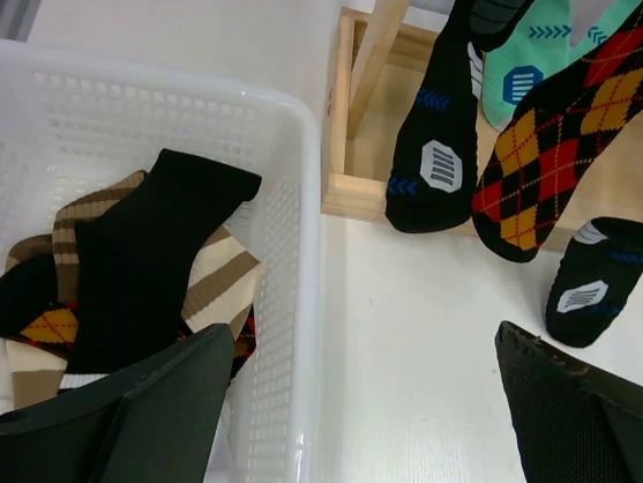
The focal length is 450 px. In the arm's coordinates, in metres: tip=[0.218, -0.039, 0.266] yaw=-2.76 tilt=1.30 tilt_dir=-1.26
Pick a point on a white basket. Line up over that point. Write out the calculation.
White basket: pixel (72, 119)
Where the gripper would land: (298, 401)
Gap right in the image ~ -0.194 m
Gap up in the image ~ 0.218 m
Image right, in the arm's axes = (cos(yaw), sin(yaw)) = (cos(-2.76), sin(-2.76)) = (-0.928, -0.372)
Image up, in the arm's axes = (-sin(yaw), cos(yaw)) = (0.372, -0.928)
Move = gap right * image right + gap up * image up = -0.194 * (-0.928, -0.372) + 0.218 * (0.372, -0.928) = (0.261, -0.130) m
Goal = tip + move = (0.218, -0.039) + (0.261, -0.130) = (0.479, -0.169) m
Length of the move = sqrt(0.261**2 + (-0.130)**2) = 0.292 m
Lined up already (within 0.02 m)? 0.292 >= 0.02, so no
